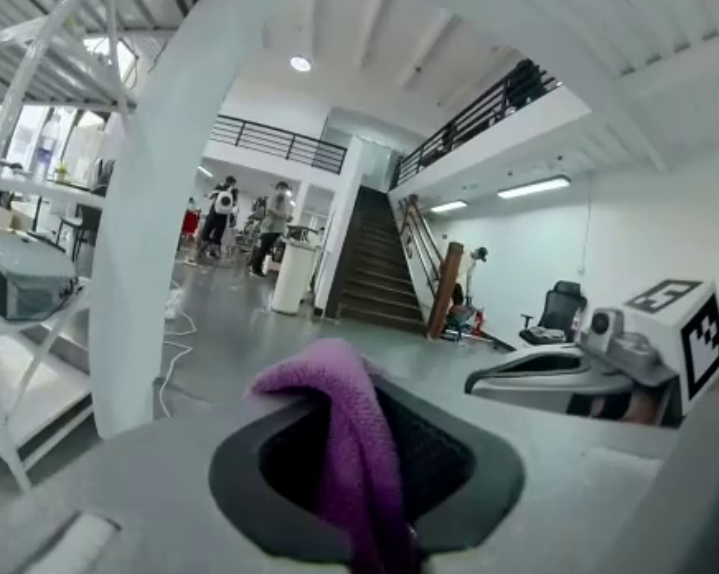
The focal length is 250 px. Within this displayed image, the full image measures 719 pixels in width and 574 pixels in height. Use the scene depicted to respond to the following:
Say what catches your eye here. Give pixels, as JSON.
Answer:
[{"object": "cloth", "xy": [355, 454]}]

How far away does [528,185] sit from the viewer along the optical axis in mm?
2647

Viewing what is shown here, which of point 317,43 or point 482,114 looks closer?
point 482,114

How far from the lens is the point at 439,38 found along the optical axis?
359.2cm

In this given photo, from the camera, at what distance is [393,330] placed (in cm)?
308.6

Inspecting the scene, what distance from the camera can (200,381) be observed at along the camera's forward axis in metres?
1.10

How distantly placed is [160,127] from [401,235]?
4.64 metres

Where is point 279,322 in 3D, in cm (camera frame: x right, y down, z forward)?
(-74.0, 33.7, 226.9)

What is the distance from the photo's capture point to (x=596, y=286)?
2.21m

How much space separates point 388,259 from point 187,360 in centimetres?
338.7

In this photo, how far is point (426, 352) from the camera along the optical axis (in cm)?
252.9

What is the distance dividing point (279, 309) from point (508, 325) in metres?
3.23

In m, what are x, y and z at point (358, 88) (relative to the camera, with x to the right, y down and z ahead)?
(-0.057, -5.404, 5.524)

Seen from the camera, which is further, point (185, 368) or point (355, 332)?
point (355, 332)

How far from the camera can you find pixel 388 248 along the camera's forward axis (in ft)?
14.51

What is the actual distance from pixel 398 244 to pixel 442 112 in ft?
16.00

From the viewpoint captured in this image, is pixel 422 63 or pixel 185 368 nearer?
pixel 185 368

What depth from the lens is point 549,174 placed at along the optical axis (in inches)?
106.42
